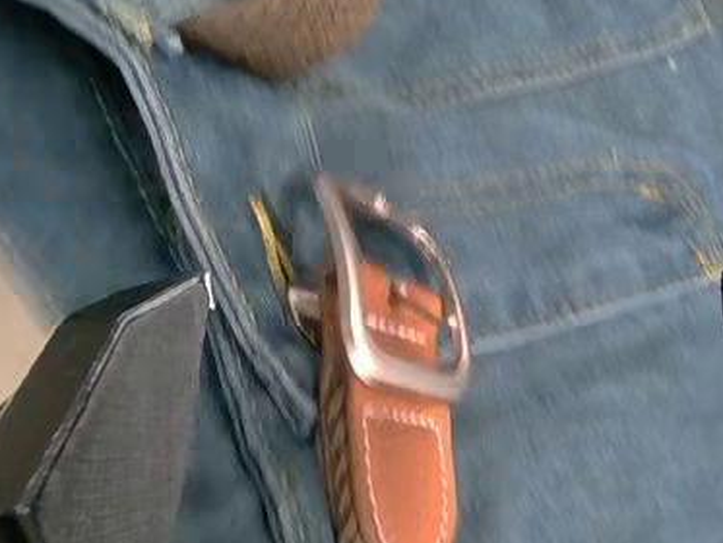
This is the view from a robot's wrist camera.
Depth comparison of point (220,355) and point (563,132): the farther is point (563,132).
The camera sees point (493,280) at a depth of 19.7 cm.
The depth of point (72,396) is 6.8 cm.
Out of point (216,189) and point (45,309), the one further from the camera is point (216,189).
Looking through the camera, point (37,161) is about 15.0 cm away.
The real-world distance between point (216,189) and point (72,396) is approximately 10.0 cm.
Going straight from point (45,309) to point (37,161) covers 3.1 cm.
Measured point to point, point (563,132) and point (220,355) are 14.9 cm apart.
